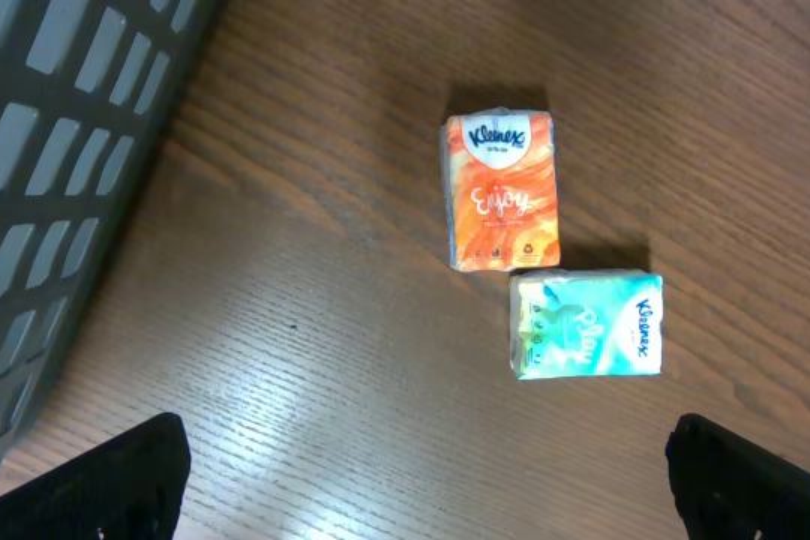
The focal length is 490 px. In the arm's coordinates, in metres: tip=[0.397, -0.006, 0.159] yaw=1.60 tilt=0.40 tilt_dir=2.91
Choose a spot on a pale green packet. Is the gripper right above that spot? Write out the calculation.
Pale green packet: pixel (585, 314)
Going straight down, the gripper lands at: (388, 313)
Error right in the picture ≈ 0.094 m
Error up in the picture ≈ 0.003 m
Picture right, in the arm's axes = (cos(yaw), sin(yaw)) = (cos(1.60), sin(1.60)) = (-0.029, 1.000)
Picture up, in the arm's axes = (-sin(yaw), cos(yaw)) = (-1.000, -0.029)
Move = error right × picture right + error up × picture up = 0.094 × (-0.029, 1.000) + 0.003 × (-1.000, -0.029) = (-0.006, 0.094) m
New position = tip + move = (0.397, -0.006) + (-0.006, 0.094) = (0.391, 0.088) m
Length of the move = √((-0.006)² + 0.094²) = 0.094 m
Lined up (within 0.02 m)? 0.094 ≥ 0.02, so no
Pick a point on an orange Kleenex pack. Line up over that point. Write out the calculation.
Orange Kleenex pack: pixel (498, 141)
Going straight down, the gripper lands at: (388, 313)
Error right in the picture ≈ 0.051 m
Error up in the picture ≈ 0.086 m
Picture right, in the arm's axes = (cos(yaw), sin(yaw)) = (cos(1.60), sin(1.60)) = (-0.029, 1.000)
Picture up, in the arm's axes = (-sin(yaw), cos(yaw)) = (-1.000, -0.029)
Move = error right × picture right + error up × picture up = 0.051 × (-0.029, 1.000) + 0.086 × (-1.000, -0.029) = (-0.087, 0.049) m
New position = tip + move = (0.397, -0.006) + (-0.087, 0.049) = (0.310, 0.043) m
Length of the move = √((-0.087)² + 0.049²) = 0.100 m
Lined up already (within 0.02 m)? 0.100 ≥ 0.02, so no
